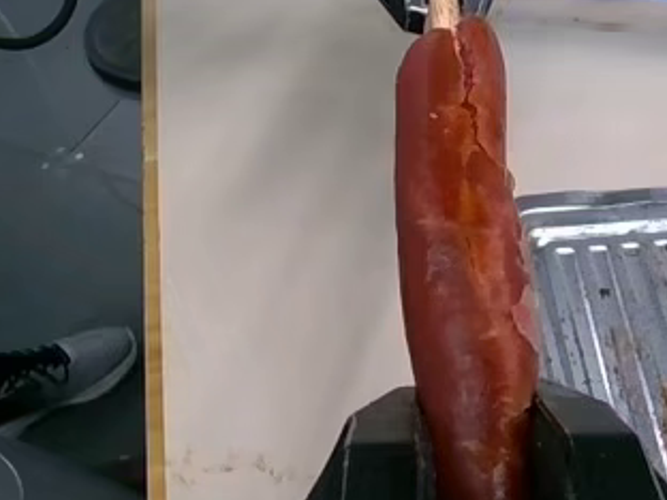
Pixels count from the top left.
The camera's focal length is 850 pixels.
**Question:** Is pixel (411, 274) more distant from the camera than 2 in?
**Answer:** Yes.

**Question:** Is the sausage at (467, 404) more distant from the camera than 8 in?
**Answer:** No.

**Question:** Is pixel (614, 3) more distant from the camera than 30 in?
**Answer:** No.

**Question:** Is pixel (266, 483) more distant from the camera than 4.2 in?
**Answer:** Yes.

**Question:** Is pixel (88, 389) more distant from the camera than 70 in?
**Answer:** No.

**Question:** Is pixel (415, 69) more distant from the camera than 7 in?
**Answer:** No.

